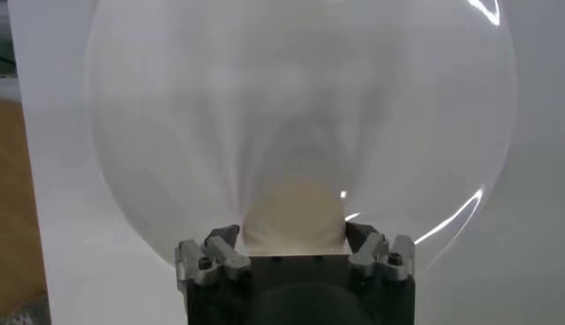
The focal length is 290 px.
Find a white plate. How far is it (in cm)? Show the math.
Pixel: (348, 94)
Opposite edges: (94, 135), (509, 135)
Apparent size = 509 − 94 = 415 px
Actual size ≈ 31.8 cm
Distance from the camera = focal length × actual size / apparent size = 290 × 31.8 / 415 = 22.2 cm
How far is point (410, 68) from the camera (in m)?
0.232
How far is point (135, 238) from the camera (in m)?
0.241
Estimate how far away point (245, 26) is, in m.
0.224
